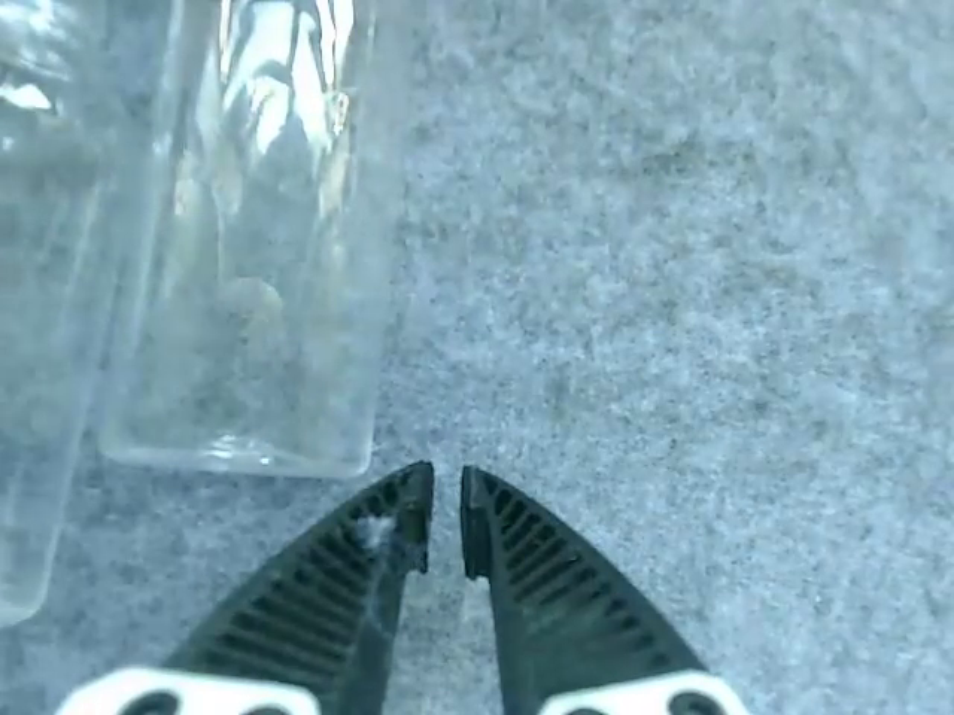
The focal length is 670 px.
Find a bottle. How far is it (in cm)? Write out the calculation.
Position in the image: (246, 350)
Endpoints: (145, 219), (388, 246)
Apparent size = √((388 − 145)² + (246 − 219)²) = 244 px
True size ≈ 4.8 cm
Depth = focal length × true size ÷ apparent size = 670 × 4.8 ÷ 244 = 13.2 cm
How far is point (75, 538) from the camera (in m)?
0.126
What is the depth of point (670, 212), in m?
0.144
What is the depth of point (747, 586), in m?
0.136
